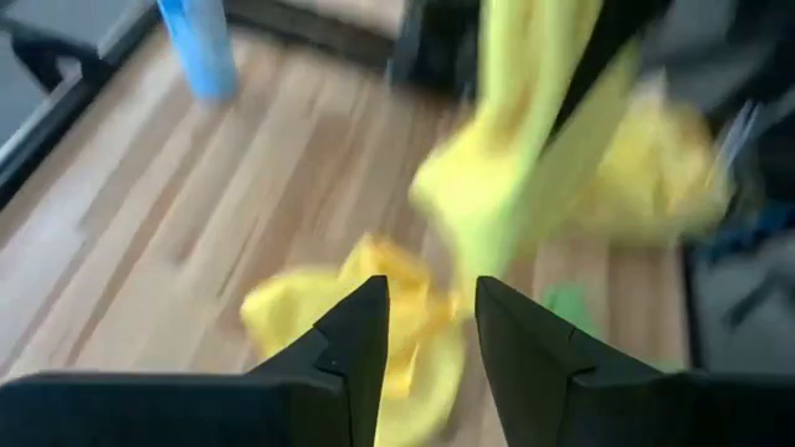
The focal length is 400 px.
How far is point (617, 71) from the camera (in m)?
0.188
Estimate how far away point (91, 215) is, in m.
0.402
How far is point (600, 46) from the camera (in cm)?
17.5
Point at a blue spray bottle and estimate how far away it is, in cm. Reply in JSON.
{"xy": [186, 25], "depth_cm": 39.9}
